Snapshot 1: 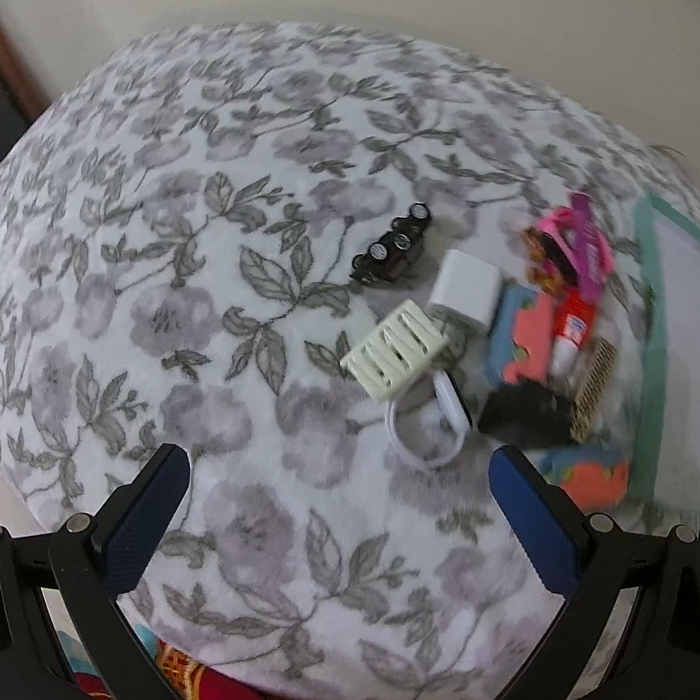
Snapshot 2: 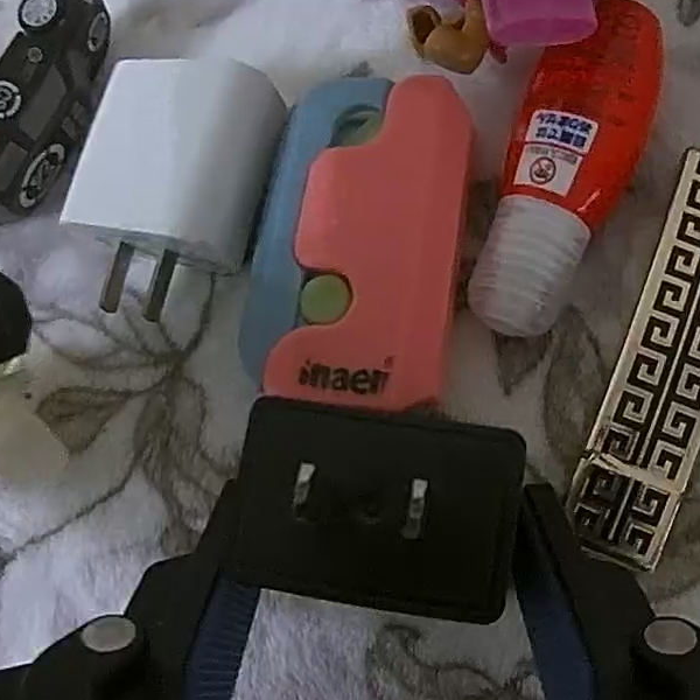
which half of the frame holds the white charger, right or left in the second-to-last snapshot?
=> Right
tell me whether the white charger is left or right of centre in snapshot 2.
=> Left
